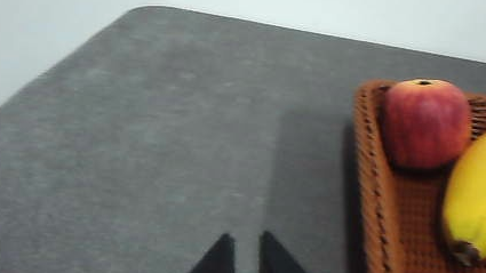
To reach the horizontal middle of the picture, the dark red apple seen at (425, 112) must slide left.
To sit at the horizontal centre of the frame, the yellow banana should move left.
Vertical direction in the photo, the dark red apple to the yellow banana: down.
